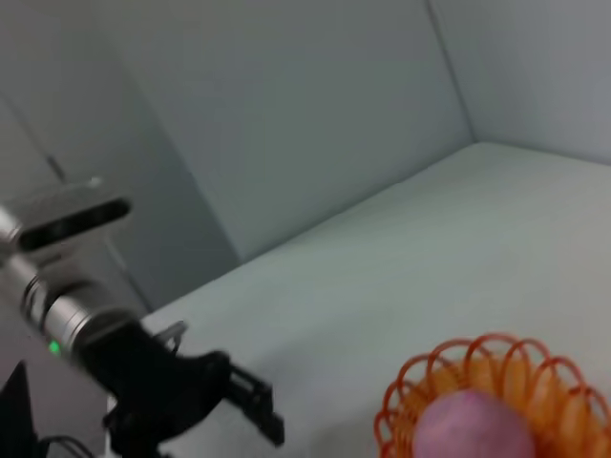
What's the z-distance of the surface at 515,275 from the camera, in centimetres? The camera is 51.6 cm from the surface at 515,275.
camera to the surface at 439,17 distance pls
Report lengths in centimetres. That's 78.0 cm.
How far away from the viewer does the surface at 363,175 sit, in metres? I'd estimate 0.837 m.
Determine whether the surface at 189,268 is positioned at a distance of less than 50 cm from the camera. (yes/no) no
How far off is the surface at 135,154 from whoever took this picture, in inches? It's 42.2 in away.
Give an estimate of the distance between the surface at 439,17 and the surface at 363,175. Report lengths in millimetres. Roughly 233 mm in a straight line.
